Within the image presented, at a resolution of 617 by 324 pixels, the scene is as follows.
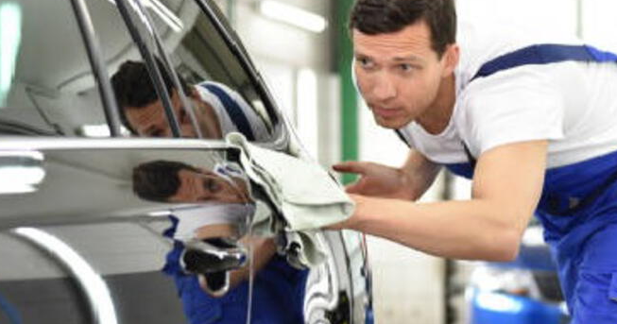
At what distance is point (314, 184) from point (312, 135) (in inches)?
568

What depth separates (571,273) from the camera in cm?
400

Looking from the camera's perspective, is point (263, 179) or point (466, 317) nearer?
point (263, 179)

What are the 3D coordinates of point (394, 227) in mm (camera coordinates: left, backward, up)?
(-135, -2960, -103)

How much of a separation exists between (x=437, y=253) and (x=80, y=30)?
2.89 ft

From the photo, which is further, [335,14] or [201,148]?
[335,14]

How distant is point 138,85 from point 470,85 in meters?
1.00

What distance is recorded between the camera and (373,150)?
58.7 ft

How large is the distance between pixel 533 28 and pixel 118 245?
1.79 m

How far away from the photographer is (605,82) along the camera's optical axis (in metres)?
3.77

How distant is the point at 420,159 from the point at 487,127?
68 centimetres

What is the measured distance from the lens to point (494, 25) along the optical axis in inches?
143

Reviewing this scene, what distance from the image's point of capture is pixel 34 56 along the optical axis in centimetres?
229

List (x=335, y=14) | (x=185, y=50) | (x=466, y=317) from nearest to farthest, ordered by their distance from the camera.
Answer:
(x=185, y=50)
(x=466, y=317)
(x=335, y=14)

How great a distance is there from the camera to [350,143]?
17957 mm

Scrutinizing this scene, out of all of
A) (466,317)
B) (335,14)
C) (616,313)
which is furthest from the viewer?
(335,14)

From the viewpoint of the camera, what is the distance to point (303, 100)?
56.1ft

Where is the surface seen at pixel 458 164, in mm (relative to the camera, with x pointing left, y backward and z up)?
(-319, -3994, -6)

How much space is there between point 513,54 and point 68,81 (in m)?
1.36

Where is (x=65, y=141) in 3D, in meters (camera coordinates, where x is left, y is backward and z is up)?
(0.28, -2.16, 0.02)

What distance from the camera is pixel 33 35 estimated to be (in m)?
2.32

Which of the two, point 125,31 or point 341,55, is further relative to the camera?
point 341,55

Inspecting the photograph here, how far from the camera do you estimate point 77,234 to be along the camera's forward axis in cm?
205
